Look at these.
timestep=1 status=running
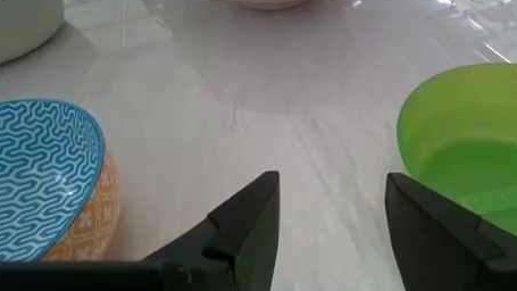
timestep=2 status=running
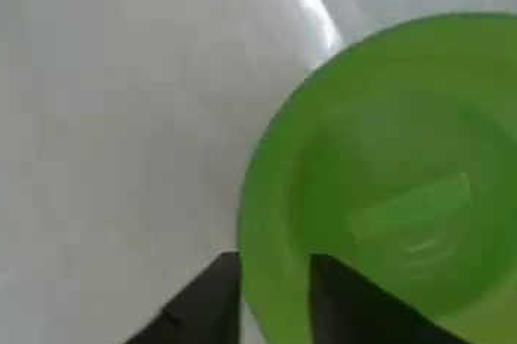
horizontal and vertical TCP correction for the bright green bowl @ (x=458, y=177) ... 2.9 inches right / 0.0 inches up
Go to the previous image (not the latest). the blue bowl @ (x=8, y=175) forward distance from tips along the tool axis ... 3.3 inches
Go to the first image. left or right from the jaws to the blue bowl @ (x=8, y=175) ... Left
